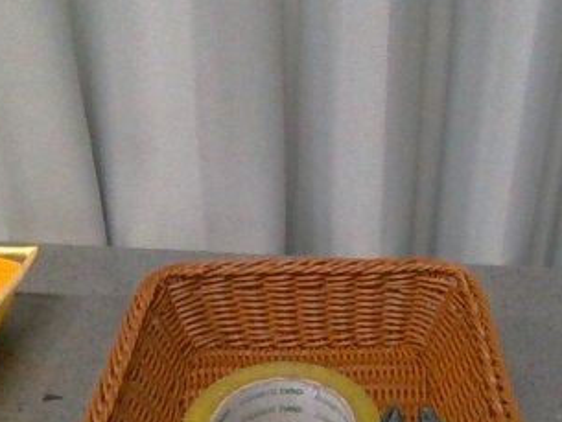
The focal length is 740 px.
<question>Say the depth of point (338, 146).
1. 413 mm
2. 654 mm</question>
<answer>2. 654 mm</answer>
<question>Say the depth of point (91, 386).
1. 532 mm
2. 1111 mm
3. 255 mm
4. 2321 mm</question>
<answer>1. 532 mm</answer>
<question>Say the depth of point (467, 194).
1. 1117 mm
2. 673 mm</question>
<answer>2. 673 mm</answer>
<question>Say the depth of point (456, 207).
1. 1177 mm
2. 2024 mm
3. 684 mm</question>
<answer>3. 684 mm</answer>
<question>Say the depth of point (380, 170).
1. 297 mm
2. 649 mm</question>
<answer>2. 649 mm</answer>
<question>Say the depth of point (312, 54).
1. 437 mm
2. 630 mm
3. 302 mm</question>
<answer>2. 630 mm</answer>
